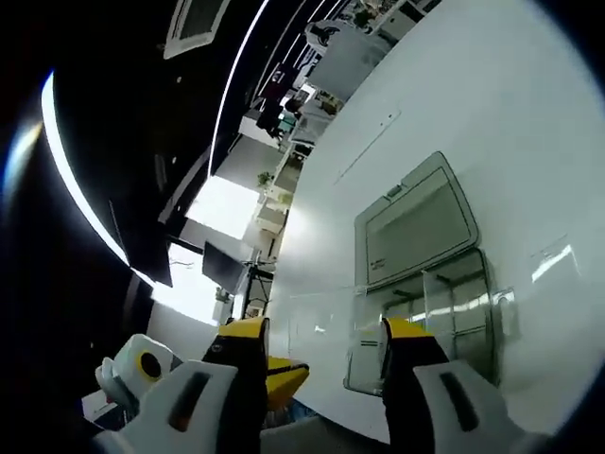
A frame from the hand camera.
Q: Please tell me whether the point at (407, 191) or the point at (162, 211) is farther from the camera.
A: The point at (162, 211).
Q: Please tell me whether the point at (394, 134) or the point at (289, 170) is farther from the camera.
A: The point at (289, 170).
Q: Please tell me whether the point at (387, 366) or the point at (196, 99) is farther from the camera.
A: The point at (196, 99).
Q: What's the range from the camera to the point at (339, 119) in centimeters? A rough figure will do.
A: 86 centimetres.
Q: Not the pixel distance, the real one: how far is the point at (196, 99) from the point at (394, 134) in centimeters? A rough figure will do.
A: 423 centimetres.
